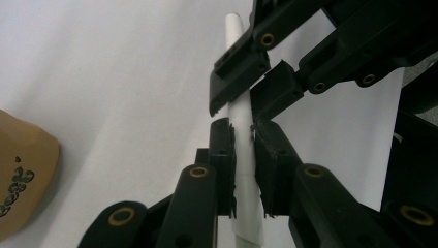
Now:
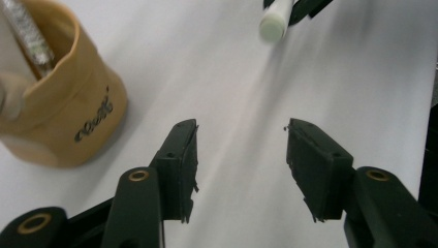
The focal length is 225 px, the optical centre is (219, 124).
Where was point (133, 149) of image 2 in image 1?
[74, 206]
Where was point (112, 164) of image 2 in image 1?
[50, 228]
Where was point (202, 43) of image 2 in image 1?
[145, 62]
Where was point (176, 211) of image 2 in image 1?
on the gripper
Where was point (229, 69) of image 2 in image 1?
[179, 94]
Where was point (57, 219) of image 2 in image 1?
on the gripper
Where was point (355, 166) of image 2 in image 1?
hidden
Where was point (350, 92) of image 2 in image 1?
[315, 109]
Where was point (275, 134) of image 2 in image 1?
hidden
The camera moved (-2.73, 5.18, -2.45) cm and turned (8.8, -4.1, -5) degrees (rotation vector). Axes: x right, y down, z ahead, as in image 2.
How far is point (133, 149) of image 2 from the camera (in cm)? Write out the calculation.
In image 1: (74, 206)
Lens distortion: small
Without the rotation = (74, 206) rotated by (-8.8, 4.1, 5) degrees = (79, 230)
Parallax in y = 230 - 149 = 81 px
Pixels from centre = 230 - 124 = 106 px
Depth = (focal length * move down - pixels from centre * move ahead) / parallax = (225 * 5.18 - 106 * (-2.45)) / 81 = (1165.5 - (-259.7)) / 81 = 1425.2 / 81 = 17.6 cm
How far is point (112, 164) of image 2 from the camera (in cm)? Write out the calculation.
In image 1: (50, 228)
Lens distortion: small
Without the rotation = (50, 228) rotated by (-8.8, 4.1, 5) degrees = (52, 251)
Parallax in y = 251 - 164 = 87 px
Pixels from centre = 251 - 124 = 127 px
Depth = (focal length * move down - pixels from centre * move ahead) / parallax = (225 * 5.18 - 127 * (-2.45)) / 87 = (1165.5 - (-311.15)) / 87 = 1476.65 / 87 = 17.0 cm
